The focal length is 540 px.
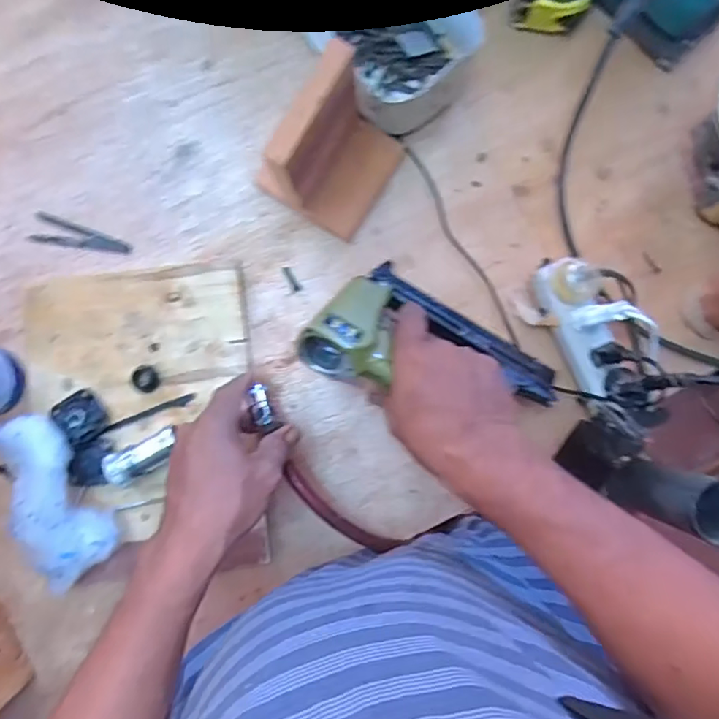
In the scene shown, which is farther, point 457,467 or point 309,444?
point 309,444

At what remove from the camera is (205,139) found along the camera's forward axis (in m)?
0.511

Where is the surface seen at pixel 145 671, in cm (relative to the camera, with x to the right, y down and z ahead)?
(-12.4, 18.2, 31.4)

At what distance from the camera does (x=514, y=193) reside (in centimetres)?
51.2

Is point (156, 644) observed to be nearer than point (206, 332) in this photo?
Yes

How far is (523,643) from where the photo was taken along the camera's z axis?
0.284 m

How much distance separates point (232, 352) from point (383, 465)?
17.6 cm

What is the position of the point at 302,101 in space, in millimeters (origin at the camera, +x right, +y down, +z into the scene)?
(-41, -187, 390)

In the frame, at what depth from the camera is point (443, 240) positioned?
1.678ft

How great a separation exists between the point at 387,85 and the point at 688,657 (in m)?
0.490

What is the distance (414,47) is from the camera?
0.501 meters

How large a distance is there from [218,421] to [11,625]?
32.0 cm

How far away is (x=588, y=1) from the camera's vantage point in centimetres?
48.0

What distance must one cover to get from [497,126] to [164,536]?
456 mm

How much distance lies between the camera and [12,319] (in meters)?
0.508

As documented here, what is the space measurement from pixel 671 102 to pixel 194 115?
456 millimetres

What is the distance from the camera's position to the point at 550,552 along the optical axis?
317mm

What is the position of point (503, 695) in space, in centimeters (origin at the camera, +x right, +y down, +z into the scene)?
(6.2, 14.4, 23.1)

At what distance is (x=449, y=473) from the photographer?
0.357 meters

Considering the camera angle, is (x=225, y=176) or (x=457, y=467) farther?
(x=225, y=176)

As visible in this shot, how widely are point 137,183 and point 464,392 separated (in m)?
0.368
